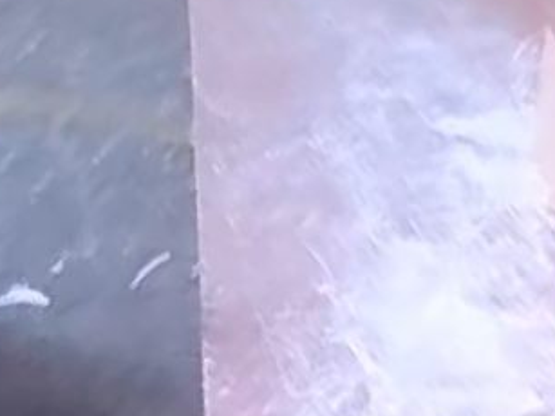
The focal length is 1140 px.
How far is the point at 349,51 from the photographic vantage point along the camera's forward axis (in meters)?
1.003

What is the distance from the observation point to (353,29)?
3.393 ft

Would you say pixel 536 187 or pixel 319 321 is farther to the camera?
pixel 536 187

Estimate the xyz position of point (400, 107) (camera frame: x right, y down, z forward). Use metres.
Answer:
(0.102, -0.084, 0.950)

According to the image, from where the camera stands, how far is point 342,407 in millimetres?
686

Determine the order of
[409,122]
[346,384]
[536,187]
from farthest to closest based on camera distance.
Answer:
[409,122] → [536,187] → [346,384]

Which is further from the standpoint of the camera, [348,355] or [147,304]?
[147,304]

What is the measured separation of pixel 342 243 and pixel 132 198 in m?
1.158

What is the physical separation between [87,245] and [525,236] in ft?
3.878

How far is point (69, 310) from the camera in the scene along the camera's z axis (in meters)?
1.785

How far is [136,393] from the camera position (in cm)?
162.7

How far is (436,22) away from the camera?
105.0 centimetres

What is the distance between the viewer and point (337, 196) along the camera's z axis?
0.848 meters

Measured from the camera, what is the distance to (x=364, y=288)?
770 mm

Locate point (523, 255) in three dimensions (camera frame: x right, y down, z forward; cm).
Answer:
(16.9, 3.3, 79.0)

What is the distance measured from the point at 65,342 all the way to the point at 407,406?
112.8 centimetres

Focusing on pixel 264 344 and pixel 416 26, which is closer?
pixel 264 344

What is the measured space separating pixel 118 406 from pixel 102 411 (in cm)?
2.4

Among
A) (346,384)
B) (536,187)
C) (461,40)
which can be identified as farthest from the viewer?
(461,40)

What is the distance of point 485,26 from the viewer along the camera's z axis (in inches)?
41.13

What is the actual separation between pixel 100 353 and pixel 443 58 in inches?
34.29

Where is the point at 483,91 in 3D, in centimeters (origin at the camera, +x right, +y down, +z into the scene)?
(17.5, -9.9, 97.2)

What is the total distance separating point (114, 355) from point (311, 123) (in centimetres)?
87.0
